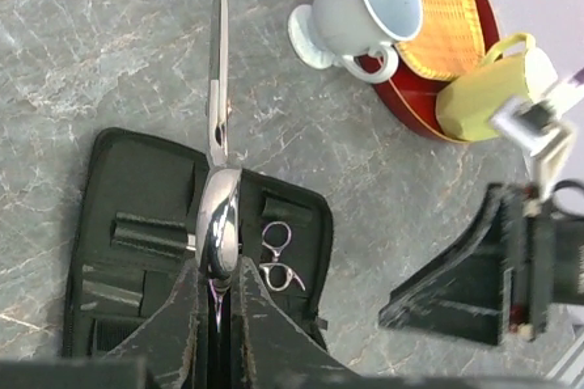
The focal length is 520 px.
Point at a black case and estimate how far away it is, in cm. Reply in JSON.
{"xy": [147, 180], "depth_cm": 35.9}
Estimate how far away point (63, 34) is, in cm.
35.1
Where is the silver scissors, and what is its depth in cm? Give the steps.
Location: (290, 275)
Opposite edges: (269, 223), (285, 290)
Size in pixels = sqrt((285 - 269)**2 + (290 - 223)**2) = 69 px
Real size ~ 5.5 cm
Depth = focal length * real size / size in pixels = 520 * 5.5 / 69 = 41.4 cm
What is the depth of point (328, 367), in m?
0.077
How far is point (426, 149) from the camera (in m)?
0.591
